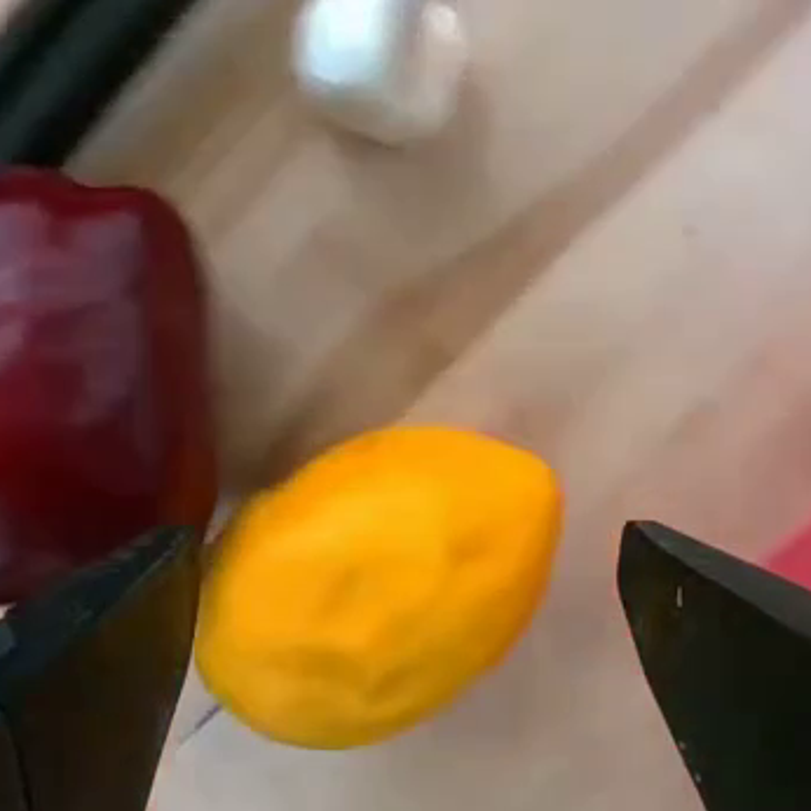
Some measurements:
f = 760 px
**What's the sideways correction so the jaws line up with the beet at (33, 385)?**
left 6.2 centimetres

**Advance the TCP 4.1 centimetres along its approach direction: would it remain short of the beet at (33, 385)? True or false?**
false

